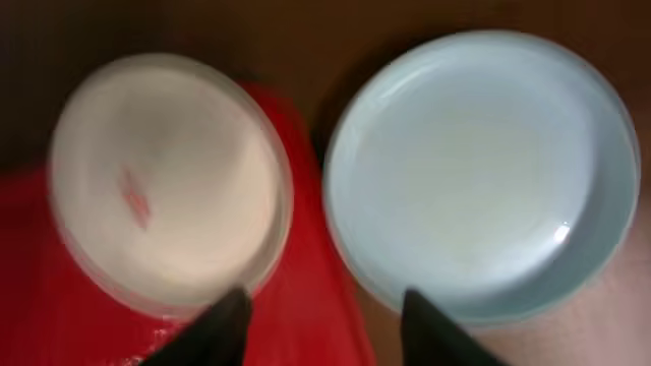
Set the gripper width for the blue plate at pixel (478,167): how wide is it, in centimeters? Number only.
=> 19.3
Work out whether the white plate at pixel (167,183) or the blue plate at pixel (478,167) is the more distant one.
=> white plate
